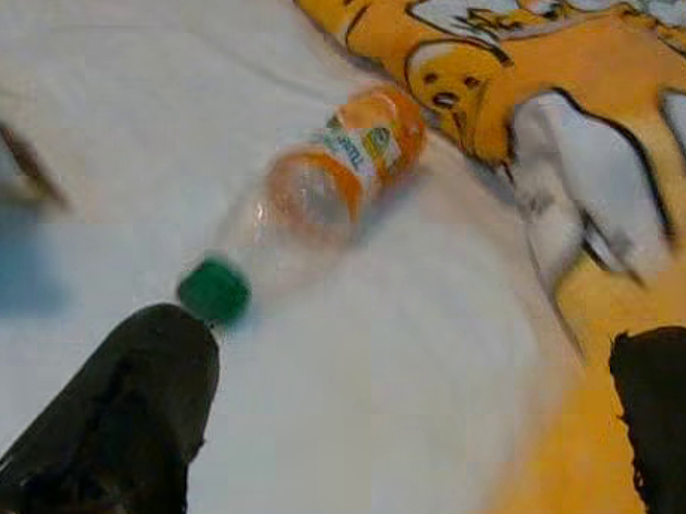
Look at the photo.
- Compute the depth of the surface at x=677, y=243 in camera coordinates. Use a full sentence.
- The camera depth at the surface at x=677, y=243 is 25.9 centimeters.
- Tell me the distance from the camera to the surface at x=272, y=63. Use a full sentence.
- The camera depth at the surface at x=272, y=63 is 52.3 centimeters.
- Depth check: which is nearer the camera, the surface at x=291, y=20 or the surface at x=539, y=87? Use a full sentence.
- Of the surface at x=291, y=20 and the surface at x=539, y=87, the shallower in depth is the surface at x=539, y=87.
- Looking at this photo, what's the depth of the surface at x=653, y=29? Use a full sentence.
- The camera is separated from the surface at x=653, y=29 by 59.0 centimeters.
- Out of the surface at x=258, y=425 and the surface at x=348, y=286, which one is the farther away? Use a full sentence.
- Comparing the surface at x=348, y=286 and the surface at x=258, y=425, the more distant object is the surface at x=348, y=286.
- The surface at x=653, y=29 and the surface at x=272, y=63: distance? Use a full sentence.
- The segment joining the surface at x=653, y=29 and the surface at x=272, y=63 has a length of 37.4 centimeters.
